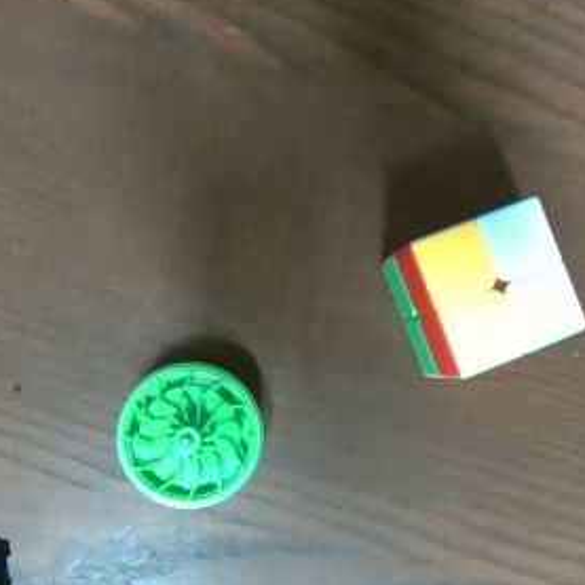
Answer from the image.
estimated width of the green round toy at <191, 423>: 51 mm
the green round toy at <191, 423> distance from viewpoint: 242 mm
